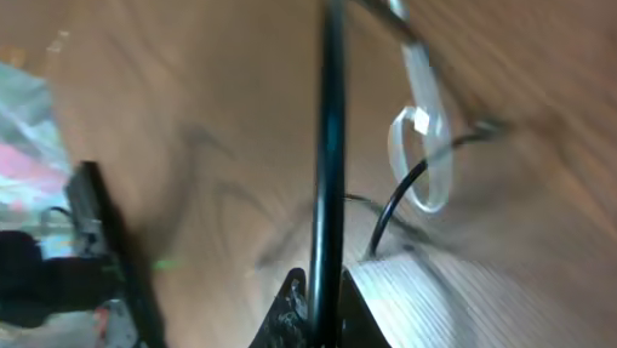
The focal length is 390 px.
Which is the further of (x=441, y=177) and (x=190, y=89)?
(x=190, y=89)

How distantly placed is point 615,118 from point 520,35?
8.5 cm

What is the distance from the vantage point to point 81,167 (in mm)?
589

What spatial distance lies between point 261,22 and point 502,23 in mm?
260

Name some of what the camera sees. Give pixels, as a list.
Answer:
- black cable [331, 132]

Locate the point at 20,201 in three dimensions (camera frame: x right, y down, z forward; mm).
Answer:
(-750, 72, 1017)

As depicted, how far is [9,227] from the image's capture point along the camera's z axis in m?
1.047

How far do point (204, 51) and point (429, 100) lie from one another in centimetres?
31.0

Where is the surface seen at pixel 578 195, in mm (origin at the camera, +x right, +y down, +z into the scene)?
(170, 14, 245)

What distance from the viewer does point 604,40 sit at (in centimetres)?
25.2

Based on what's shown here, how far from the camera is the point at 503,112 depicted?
0.280m

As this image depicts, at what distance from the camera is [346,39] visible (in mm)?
371

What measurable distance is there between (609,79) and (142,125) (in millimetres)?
521

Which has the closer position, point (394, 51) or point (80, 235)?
point (394, 51)

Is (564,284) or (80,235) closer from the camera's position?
(564,284)

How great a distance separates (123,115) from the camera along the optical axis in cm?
58.6

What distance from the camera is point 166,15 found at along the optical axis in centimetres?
56.7

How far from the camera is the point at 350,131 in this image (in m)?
0.351
